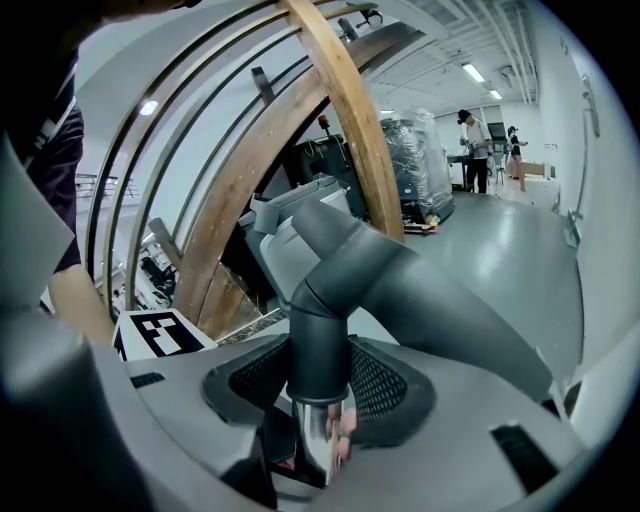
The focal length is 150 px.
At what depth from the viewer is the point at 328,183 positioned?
25.27 inches

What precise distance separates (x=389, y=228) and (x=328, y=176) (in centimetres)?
48.5

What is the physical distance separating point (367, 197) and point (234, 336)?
50.93 inches

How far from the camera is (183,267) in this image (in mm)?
663

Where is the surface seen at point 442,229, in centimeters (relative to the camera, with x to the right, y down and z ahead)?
(111.6, -29.6, 114.6)

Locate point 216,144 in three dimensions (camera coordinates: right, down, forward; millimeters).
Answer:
(-1249, -1407, 1316)

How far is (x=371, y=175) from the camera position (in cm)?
74.5

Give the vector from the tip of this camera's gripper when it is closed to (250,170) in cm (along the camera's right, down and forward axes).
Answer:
(-33.9, -50.2, 52.9)

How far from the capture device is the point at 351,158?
1.167 meters

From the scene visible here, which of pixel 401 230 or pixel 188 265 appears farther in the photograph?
pixel 401 230

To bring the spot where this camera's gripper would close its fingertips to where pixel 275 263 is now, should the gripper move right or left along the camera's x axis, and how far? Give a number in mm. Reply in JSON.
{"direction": "left", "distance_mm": 211}

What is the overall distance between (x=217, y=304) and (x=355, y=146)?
123.2 cm

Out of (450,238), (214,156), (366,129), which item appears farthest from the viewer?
(214,156)

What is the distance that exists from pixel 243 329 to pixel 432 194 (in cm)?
181.9

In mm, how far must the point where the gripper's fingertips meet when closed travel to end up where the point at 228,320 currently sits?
1029

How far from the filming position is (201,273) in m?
0.712

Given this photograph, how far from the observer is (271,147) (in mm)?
626

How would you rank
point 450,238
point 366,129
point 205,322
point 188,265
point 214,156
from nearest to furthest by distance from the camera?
1. point 366,129
2. point 188,265
3. point 205,322
4. point 450,238
5. point 214,156

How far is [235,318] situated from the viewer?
88.3 cm

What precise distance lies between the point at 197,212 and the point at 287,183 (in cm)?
118.9

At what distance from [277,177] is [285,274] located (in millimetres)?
1245

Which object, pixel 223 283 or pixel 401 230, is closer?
pixel 223 283

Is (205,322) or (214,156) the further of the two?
(214,156)

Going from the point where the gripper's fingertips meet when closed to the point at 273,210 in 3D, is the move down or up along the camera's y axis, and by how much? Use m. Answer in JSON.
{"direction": "up", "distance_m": 0.266}

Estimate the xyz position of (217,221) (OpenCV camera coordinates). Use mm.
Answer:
(-522, -204, 662)

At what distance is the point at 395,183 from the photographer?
0.780 meters

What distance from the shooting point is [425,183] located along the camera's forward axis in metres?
1.001
